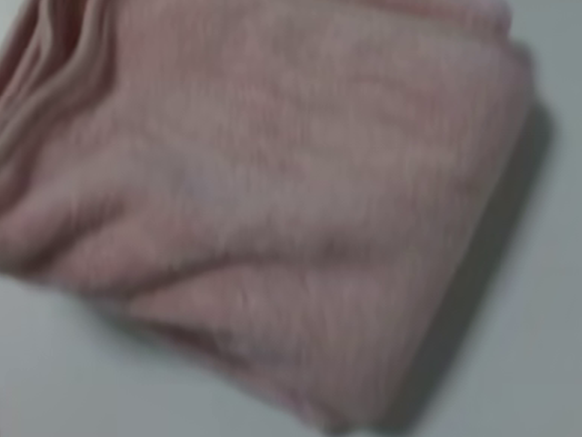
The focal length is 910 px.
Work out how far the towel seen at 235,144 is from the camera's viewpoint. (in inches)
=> 13.1 inches
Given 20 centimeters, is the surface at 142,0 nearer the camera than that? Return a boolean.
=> false
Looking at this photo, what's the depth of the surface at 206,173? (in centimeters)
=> 32.3 centimeters
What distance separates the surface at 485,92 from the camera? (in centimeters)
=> 33.6 centimeters
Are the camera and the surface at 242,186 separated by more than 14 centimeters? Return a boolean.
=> true
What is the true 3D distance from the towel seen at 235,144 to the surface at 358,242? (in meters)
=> 0.058 meters
